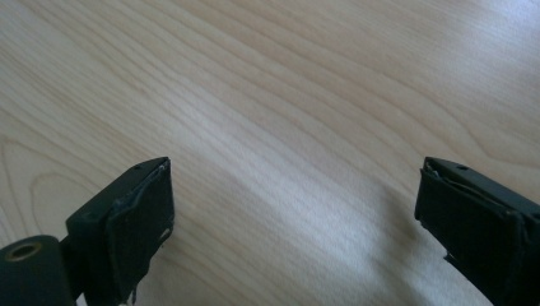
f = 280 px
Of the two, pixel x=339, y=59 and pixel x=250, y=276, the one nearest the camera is pixel x=250, y=276.
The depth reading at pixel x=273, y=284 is 97mm.
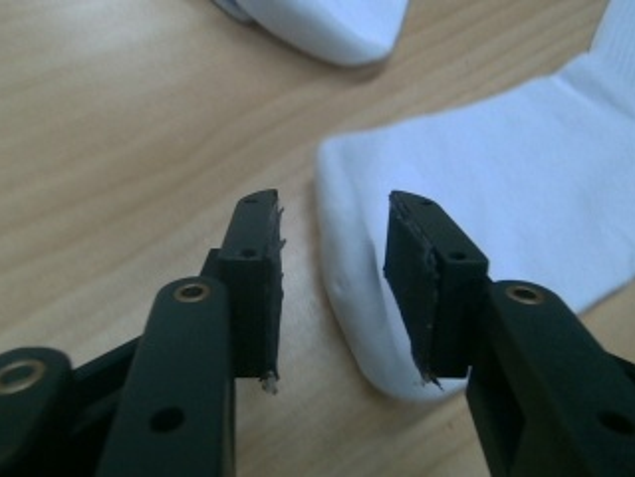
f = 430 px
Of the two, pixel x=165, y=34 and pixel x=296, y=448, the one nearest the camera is pixel x=296, y=448.
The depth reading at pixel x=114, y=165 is 137mm.
